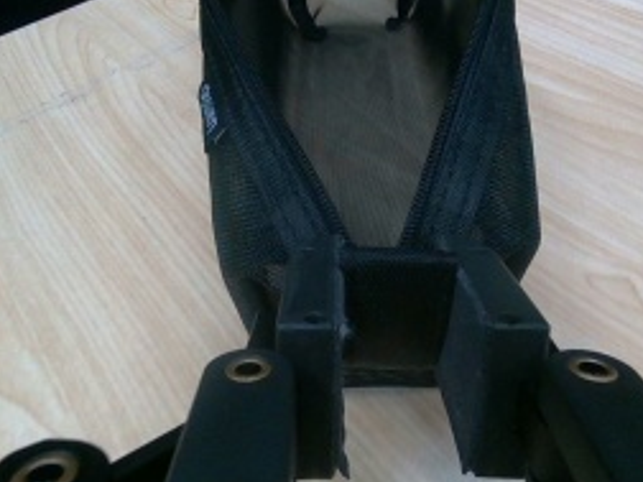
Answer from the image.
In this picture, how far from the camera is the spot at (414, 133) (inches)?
8.3
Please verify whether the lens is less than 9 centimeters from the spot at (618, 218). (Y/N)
N
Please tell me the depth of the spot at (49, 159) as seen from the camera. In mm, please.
233
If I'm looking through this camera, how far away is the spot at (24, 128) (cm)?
24.8
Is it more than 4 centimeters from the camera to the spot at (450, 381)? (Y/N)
Y
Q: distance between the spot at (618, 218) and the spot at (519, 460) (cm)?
14.2
